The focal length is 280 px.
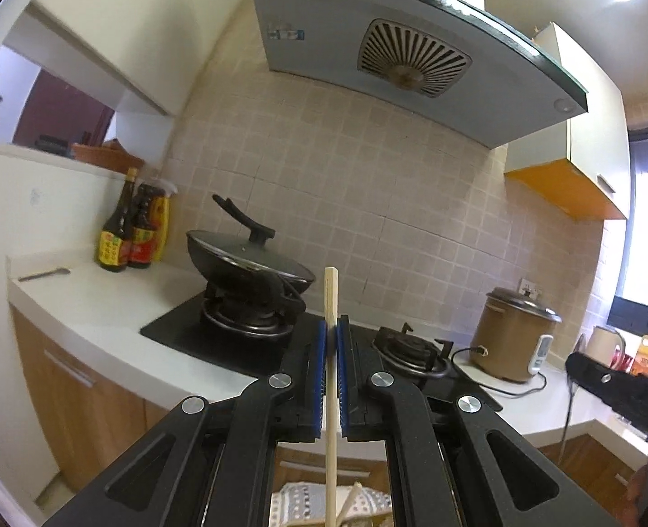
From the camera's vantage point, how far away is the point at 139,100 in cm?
63.4

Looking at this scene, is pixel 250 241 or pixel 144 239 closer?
pixel 250 241

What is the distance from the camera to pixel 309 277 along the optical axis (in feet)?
1.980

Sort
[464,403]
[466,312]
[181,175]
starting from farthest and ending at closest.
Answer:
1. [466,312]
2. [181,175]
3. [464,403]

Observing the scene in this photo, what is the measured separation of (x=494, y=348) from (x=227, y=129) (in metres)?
1.098

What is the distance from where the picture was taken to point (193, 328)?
1.579ft

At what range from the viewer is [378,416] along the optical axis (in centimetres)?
7.1

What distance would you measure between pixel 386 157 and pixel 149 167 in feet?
2.730

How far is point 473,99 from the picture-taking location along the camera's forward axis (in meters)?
0.654

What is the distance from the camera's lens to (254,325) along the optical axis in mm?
573

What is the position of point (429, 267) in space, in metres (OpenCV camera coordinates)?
(0.369, 0.014, 0.926)

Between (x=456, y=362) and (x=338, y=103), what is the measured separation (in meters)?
0.911

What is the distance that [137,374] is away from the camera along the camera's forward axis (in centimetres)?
30.6

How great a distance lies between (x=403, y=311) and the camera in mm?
938

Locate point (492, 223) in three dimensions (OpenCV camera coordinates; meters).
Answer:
(0.645, -0.149, 0.920)

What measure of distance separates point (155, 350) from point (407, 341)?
564 mm

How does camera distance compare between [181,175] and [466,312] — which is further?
[466,312]

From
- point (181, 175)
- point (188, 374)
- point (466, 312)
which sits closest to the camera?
point (188, 374)

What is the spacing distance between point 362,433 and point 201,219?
36.38 inches

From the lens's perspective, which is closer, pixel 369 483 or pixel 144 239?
pixel 369 483

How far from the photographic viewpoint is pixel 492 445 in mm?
52

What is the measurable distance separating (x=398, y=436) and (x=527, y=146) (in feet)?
3.654

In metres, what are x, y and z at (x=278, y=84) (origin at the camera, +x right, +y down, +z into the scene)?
(-0.164, -0.623, 0.822)
